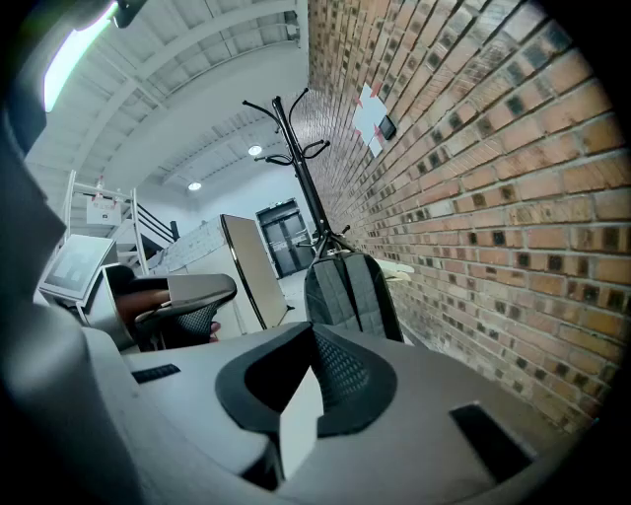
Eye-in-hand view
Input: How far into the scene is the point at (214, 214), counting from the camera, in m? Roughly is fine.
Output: About 5.29 m
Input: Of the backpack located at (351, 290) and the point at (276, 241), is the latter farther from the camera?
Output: Yes
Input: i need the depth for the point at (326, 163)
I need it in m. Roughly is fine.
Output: About 1.56 m
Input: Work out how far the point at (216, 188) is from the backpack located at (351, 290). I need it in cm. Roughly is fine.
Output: About 696 cm
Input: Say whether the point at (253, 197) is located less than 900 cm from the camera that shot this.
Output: Yes
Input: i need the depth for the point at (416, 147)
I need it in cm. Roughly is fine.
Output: About 41 cm
